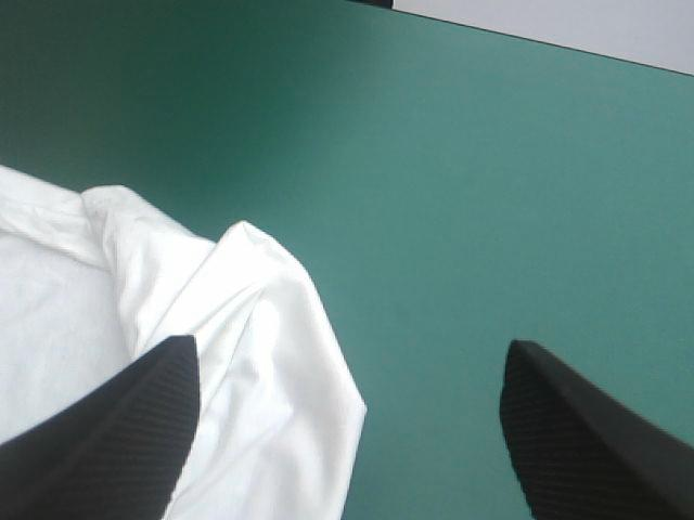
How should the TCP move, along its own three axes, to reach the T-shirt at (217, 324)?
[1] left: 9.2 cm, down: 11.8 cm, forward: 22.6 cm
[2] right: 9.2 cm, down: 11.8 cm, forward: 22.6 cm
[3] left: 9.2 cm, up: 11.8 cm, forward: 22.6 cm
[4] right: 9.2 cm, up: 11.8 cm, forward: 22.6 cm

1

